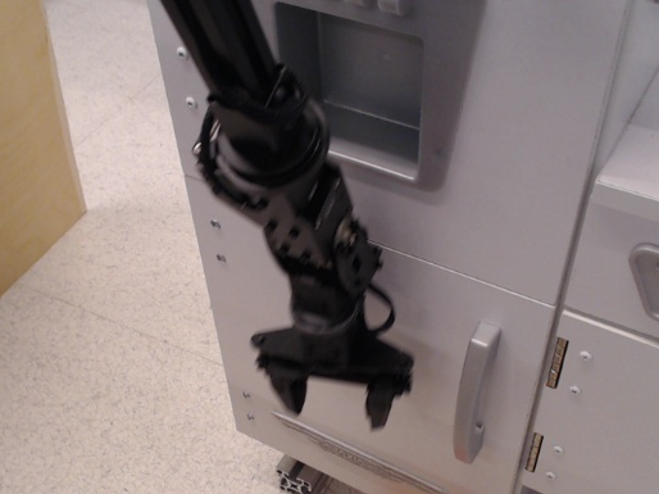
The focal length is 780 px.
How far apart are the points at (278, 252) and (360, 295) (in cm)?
5.3
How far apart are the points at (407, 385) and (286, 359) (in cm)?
7.9
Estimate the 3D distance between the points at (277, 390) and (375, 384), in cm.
6.7
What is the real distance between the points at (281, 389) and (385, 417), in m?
0.07
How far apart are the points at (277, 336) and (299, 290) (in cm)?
7.4
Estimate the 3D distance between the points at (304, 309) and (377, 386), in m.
0.08
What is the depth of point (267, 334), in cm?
49.5
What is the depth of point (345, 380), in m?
0.50
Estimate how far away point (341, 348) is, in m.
0.46
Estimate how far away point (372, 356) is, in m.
0.48
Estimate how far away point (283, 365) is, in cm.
49.7
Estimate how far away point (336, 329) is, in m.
0.44
